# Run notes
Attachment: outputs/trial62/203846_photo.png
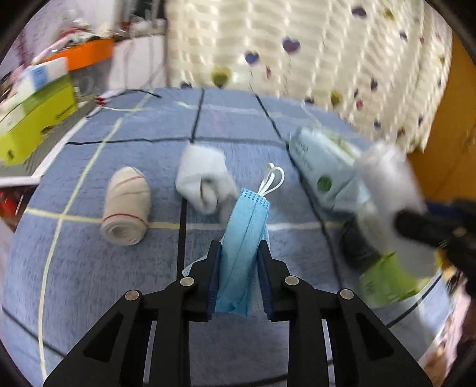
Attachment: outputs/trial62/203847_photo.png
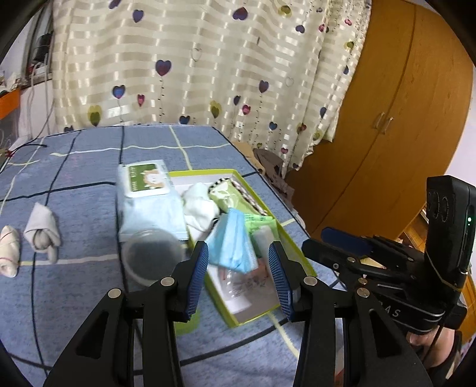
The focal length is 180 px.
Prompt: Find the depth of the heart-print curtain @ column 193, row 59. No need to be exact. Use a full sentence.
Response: The estimated depth of the heart-print curtain @ column 193, row 59 from the camera is 48 cm.

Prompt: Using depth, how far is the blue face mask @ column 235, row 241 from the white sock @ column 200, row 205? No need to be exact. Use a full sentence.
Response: The actual distance between the blue face mask @ column 235, row 241 and the white sock @ column 200, row 205 is close to 9 cm.

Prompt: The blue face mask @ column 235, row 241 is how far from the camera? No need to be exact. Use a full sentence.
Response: The depth of the blue face mask @ column 235, row 241 is 22 cm.

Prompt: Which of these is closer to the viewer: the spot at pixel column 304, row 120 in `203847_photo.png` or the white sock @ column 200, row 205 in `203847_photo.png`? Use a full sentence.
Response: From the camera's viewpoint, the closer of the spot at pixel column 304, row 120 in `203847_photo.png` and the white sock @ column 200, row 205 in `203847_photo.png` is the white sock @ column 200, row 205 in `203847_photo.png`.

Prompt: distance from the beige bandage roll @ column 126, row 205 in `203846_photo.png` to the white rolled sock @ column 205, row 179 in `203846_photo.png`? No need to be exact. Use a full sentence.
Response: The distance separating the beige bandage roll @ column 126, row 205 in `203846_photo.png` and the white rolled sock @ column 205, row 179 in `203846_photo.png` is roughly 8 cm.

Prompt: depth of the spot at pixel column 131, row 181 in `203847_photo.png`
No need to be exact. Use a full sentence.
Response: From where the picture was taken, the spot at pixel column 131, row 181 in `203847_photo.png` is about 23 cm away.

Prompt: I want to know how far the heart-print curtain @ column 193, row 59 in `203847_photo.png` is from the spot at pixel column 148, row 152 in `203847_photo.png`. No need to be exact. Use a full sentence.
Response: In the real scene, the heart-print curtain @ column 193, row 59 in `203847_photo.png` and the spot at pixel column 148, row 152 in `203847_photo.png` are separated by 37 cm, point to point.

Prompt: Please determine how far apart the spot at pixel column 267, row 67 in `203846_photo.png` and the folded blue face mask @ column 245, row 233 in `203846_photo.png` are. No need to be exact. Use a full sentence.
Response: Measured point to point, the spot at pixel column 267, row 67 in `203846_photo.png` and the folded blue face mask @ column 245, row 233 in `203846_photo.png` are 61 cm apart.

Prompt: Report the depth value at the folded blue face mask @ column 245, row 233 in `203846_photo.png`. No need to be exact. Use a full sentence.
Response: The distance between the lens and the folded blue face mask @ column 245, row 233 in `203846_photo.png` is 11 cm.

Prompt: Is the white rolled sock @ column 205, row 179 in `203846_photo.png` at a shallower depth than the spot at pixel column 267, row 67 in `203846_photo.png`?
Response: Yes

